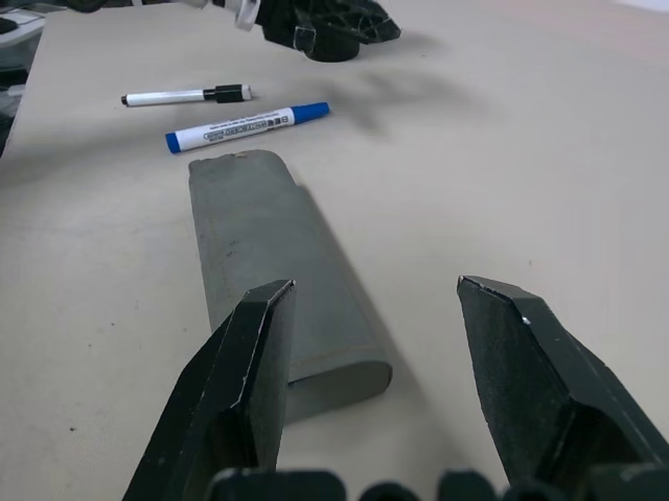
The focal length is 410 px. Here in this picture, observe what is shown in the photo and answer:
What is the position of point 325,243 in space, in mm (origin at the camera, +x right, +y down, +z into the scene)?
(-1, -2, 184)

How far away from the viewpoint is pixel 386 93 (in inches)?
14.37

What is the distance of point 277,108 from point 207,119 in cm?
5.8

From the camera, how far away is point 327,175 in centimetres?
26.8

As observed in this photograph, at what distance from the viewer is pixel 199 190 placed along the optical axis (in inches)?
8.42

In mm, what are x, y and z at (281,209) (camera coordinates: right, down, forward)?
(-22, -19, 198)

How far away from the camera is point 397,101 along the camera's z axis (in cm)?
35.2

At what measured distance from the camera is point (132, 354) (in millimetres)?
172

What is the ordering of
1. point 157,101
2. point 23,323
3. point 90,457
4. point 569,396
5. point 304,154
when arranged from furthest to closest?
point 157,101
point 304,154
point 23,323
point 90,457
point 569,396

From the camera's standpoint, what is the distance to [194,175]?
22.3 cm

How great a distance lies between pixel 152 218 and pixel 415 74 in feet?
0.935

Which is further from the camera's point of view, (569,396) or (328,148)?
(328,148)

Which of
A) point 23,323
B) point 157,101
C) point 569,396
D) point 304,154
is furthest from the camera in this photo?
point 157,101

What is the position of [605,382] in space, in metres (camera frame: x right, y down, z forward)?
(0.042, 0.021, 0.062)

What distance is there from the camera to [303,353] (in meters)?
0.138

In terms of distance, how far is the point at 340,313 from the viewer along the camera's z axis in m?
0.153

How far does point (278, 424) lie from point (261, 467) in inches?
0.49

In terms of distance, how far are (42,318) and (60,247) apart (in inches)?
2.00

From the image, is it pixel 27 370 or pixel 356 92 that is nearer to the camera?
pixel 27 370

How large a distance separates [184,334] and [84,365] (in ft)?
0.134

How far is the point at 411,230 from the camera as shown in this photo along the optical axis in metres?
0.228

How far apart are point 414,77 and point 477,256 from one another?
24.4 cm

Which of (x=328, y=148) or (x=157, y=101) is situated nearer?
(x=328, y=148)
